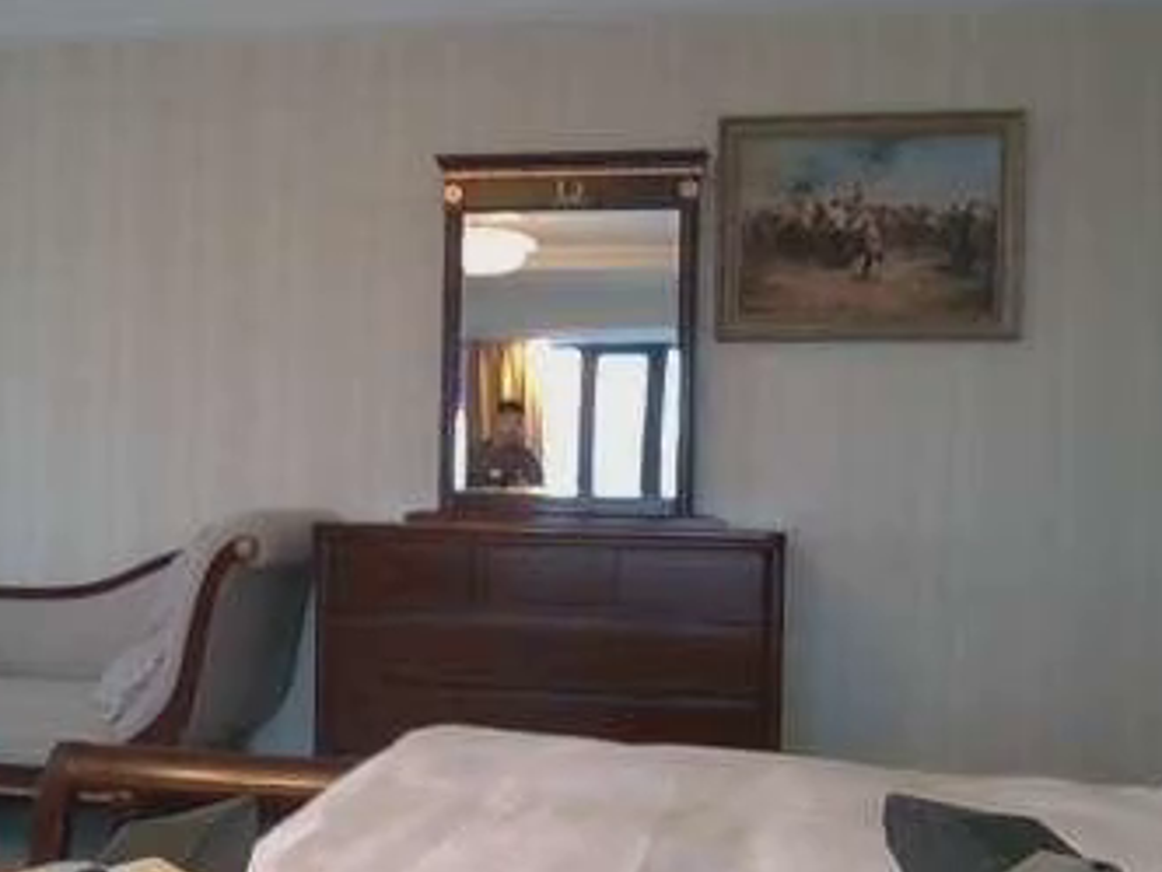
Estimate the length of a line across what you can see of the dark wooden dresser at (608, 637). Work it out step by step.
Physical span ≈ 107.6 cm
Endpoints: (320, 637), (782, 637)
Span in pixels = 782 − 320 = 462 px
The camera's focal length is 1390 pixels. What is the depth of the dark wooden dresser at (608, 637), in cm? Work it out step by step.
Distance from the camera = focal length × physical span / span in pixels = 1390 × 107.6 / 462 = 323.7 cm
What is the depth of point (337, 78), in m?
3.699
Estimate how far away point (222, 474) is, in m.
3.754
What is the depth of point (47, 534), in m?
3.832
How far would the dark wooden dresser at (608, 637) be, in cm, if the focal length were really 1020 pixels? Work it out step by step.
Distance from the camera = focal length × physical span / span in pixels = 1020 × 107.6 / 462 = 237.6 cm
